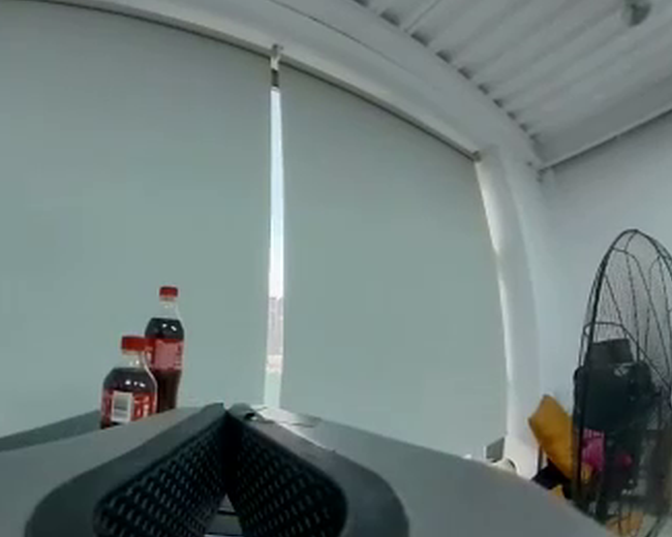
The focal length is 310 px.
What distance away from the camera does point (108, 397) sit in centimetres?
24.9

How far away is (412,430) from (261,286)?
0.961 meters

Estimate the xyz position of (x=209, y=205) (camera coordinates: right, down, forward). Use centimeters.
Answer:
(-40.7, -21.1, 95.3)

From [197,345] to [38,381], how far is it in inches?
18.26

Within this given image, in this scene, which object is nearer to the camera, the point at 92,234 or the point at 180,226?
the point at 92,234

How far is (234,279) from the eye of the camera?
96.2 cm

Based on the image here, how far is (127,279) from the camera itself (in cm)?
73.8

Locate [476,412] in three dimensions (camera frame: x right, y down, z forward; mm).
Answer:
(827, 795, 1742)

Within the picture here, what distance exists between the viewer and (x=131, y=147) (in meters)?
0.806

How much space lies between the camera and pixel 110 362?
0.673 m

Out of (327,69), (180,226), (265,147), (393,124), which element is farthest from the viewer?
(393,124)

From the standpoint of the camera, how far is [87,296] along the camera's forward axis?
658mm

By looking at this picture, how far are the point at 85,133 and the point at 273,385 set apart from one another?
1.039 metres

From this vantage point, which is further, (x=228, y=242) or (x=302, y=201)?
(x=302, y=201)

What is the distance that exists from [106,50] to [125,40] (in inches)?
4.03

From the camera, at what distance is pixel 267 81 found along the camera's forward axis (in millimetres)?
1251

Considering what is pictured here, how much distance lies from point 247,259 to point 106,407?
0.783 m

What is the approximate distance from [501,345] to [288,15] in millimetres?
2239

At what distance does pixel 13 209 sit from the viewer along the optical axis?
542 mm

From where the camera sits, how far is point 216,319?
89.7cm

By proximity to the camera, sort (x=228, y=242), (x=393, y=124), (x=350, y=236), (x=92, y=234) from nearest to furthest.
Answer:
1. (x=92, y=234)
2. (x=228, y=242)
3. (x=350, y=236)
4. (x=393, y=124)

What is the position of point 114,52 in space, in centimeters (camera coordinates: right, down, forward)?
(-76.8, -83.4, 81.0)

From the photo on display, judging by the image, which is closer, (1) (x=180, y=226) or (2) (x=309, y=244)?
(1) (x=180, y=226)
